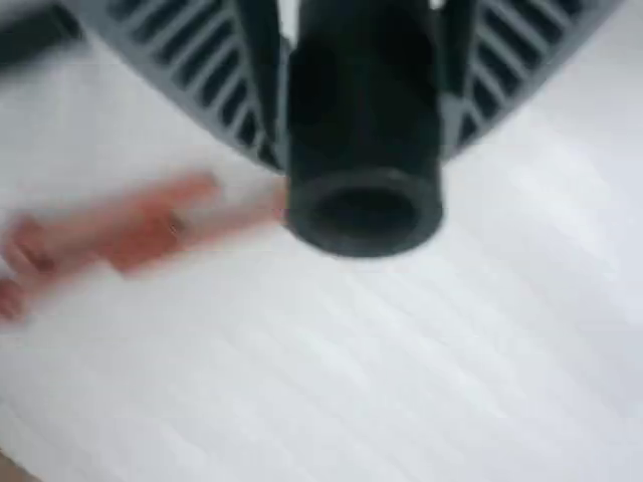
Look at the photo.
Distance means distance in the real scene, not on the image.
[request] how far away is the point at (413, 467) from the point at (261, 404)
[reply] 95 mm
[request] Report the point-to-point distance between the point at (260, 457) and the point at (329, 385).
[reply] 56 mm
[request] Depth estimate for the point at (641, 242), please.
[reply] 285 mm
[request] What's the distance to the point at (261, 404) from the camera position?
[reply] 281 mm
